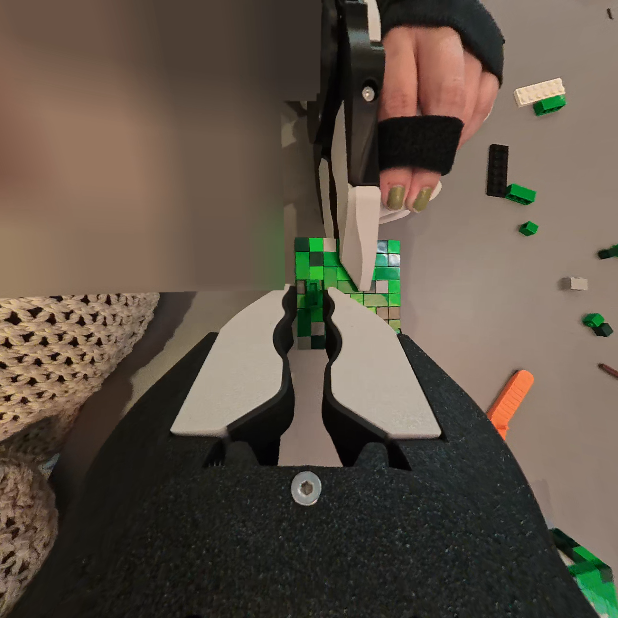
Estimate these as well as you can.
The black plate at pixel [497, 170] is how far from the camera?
23.4 cm
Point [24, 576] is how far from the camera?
14.5 cm
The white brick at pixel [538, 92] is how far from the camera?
24.3 cm
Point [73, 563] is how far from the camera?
4.3 cm
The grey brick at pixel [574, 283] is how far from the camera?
22.8 cm
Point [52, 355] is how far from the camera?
12.9 cm
